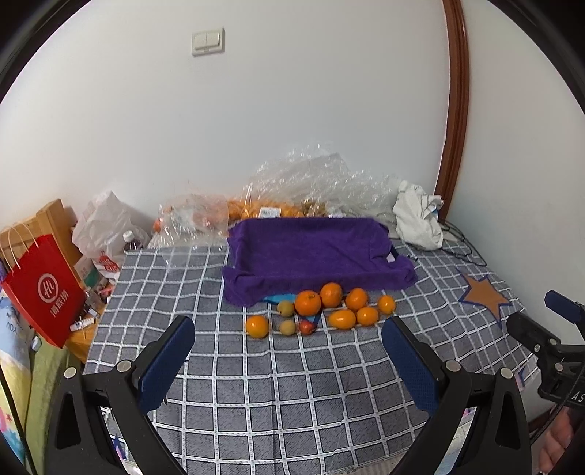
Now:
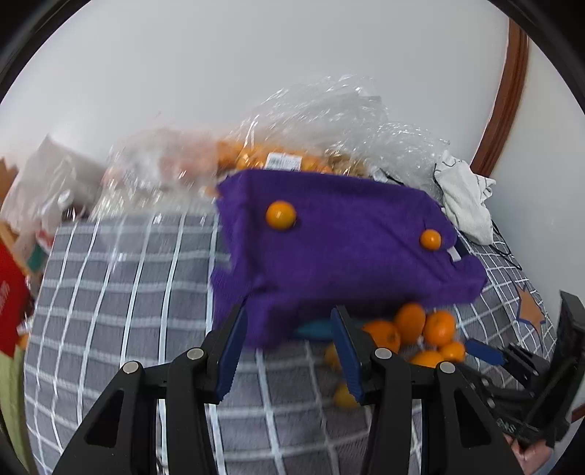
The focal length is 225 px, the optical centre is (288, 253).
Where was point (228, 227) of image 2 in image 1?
[233, 251]
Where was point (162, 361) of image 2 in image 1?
[195, 311]
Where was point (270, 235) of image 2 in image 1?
[258, 254]
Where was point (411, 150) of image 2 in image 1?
[367, 189]
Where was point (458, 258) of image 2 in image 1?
[392, 260]
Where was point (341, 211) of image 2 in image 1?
[304, 240]
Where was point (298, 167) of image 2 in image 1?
[279, 215]
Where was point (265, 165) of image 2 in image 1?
[259, 215]
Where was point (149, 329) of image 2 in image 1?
[189, 298]
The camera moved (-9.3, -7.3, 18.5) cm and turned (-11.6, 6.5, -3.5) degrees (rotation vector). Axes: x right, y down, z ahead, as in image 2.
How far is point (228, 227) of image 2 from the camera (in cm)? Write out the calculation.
Same point in image 1: (233, 251)
Lens distortion: small
Without the rotation = (233, 251) rotated by (11.6, -6.5, 3.5) degrees = (205, 199)
Parallax in y = 199 - 227 = -28 px
Pixels from centre = 199 - 253 = -54 px
Depth = (focal length * move down - pixels from centre * move ahead) / parallax = (225 * (-7.3) - (-54) * 18.5) / (-28) = (-1642.5 - (-999)) / (-28) = -643.5 / (-28) = 23.0 cm
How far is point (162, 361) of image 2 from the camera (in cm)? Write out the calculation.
Same point in image 1: (195, 311)
Lens distortion: too large to triangulate
Depth by eye ~ 15.0 cm
